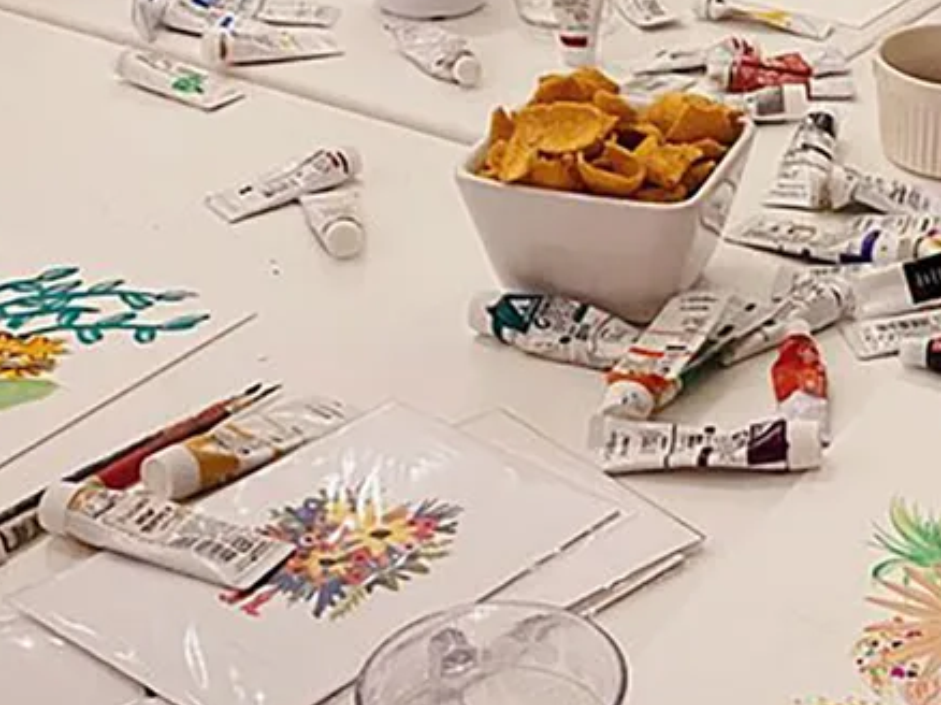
- depth from camera for the white ceramic bowl @ 600,237
- About 128 cm
